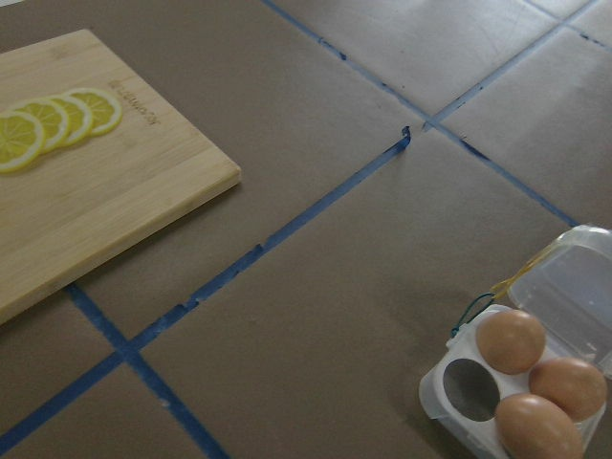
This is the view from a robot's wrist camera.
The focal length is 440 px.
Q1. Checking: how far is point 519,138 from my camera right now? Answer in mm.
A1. 515 mm.

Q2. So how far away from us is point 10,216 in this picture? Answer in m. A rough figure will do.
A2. Roughly 0.32 m.

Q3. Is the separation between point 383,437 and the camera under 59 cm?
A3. Yes.

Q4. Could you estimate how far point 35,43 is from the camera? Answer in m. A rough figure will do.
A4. Looks like 0.45 m.

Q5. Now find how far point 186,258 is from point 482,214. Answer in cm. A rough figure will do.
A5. Best guess: 28 cm.

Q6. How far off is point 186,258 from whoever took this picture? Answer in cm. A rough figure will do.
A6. Looks like 35 cm.

